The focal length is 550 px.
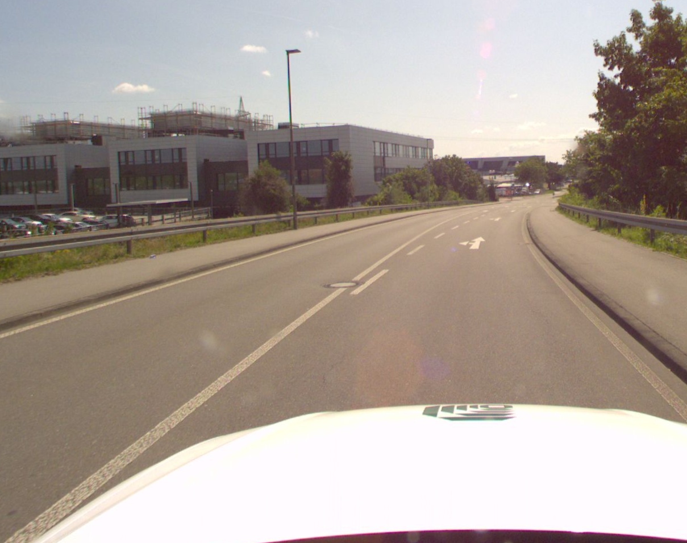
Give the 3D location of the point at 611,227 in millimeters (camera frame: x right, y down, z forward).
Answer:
(9580, -1444, 18274)

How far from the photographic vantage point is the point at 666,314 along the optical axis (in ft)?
19.1

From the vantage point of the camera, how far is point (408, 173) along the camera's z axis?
2693 inches

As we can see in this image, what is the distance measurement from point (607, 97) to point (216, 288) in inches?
782

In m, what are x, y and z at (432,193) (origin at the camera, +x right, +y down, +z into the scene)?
(11.41, -9.70, 68.92)

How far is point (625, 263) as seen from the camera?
395 inches

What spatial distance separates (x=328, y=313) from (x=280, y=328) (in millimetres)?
999

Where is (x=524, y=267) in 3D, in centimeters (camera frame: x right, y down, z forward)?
(384, -5, 1127)

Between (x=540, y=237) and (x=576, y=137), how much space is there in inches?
1992

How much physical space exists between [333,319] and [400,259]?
21.9 feet

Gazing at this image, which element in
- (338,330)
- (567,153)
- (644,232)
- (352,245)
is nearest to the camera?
(338,330)

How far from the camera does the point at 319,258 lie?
1414cm

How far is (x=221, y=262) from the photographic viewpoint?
13405mm

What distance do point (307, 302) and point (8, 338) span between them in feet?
11.0

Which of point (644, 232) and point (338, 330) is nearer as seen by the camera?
point (338, 330)

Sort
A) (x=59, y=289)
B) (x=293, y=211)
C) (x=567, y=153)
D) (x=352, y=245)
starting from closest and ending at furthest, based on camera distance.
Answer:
(x=59, y=289) < (x=352, y=245) < (x=293, y=211) < (x=567, y=153)

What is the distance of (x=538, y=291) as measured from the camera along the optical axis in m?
8.32

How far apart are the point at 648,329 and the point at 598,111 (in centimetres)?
2151

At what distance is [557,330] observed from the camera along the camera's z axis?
605 centimetres

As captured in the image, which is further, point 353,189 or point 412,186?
point 412,186

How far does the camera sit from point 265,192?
3277 cm

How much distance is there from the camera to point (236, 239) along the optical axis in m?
20.3

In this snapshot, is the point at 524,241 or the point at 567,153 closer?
the point at 524,241
